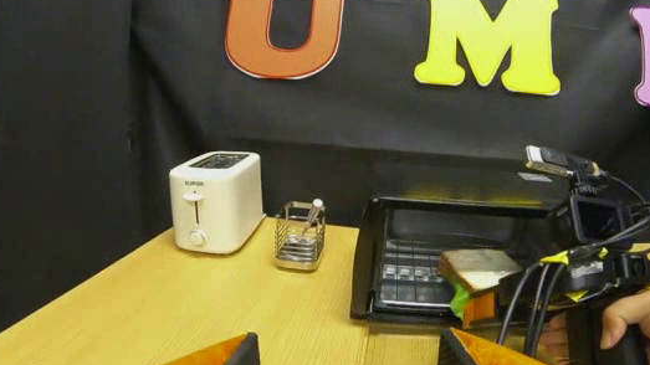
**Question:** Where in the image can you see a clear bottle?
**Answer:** No clear bottle in this image

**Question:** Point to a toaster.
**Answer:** (215, 200)

